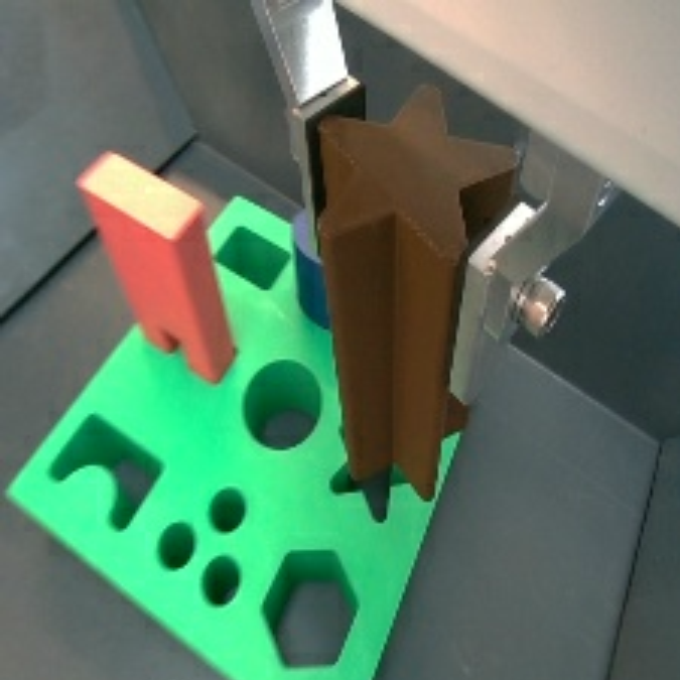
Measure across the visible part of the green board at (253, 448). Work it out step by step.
Actual size ≈ 22.8 cm
Edge pixels: (122, 342), (410, 576)
Apparent size = √((410 - 122)² + (576 - 342)²) = 371 px
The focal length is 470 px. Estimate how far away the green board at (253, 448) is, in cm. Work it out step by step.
Depth = focal length × actual size / apparent size = 470 × 22.8 / 371 = 28.9 cm
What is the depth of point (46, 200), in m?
0.404
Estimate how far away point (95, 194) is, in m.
0.243
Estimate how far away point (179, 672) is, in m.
0.289
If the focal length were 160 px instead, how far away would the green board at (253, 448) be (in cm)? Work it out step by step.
Depth = focal length × actual size / apparent size = 160 × 22.8 / 371 = 9.8 cm
